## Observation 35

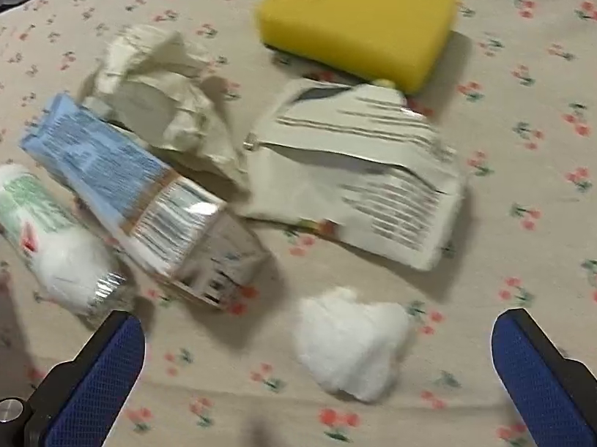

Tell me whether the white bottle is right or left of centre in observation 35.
left
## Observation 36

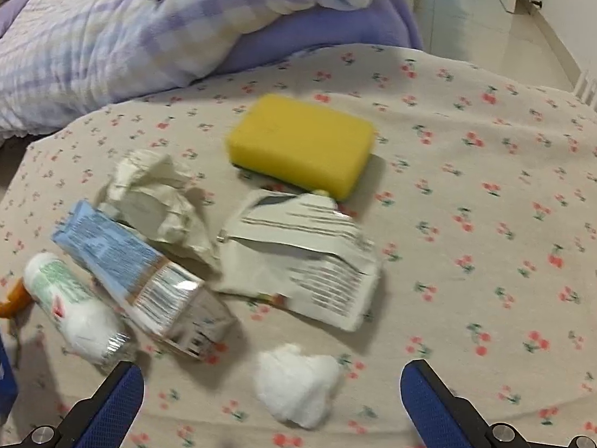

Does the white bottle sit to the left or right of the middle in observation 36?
left
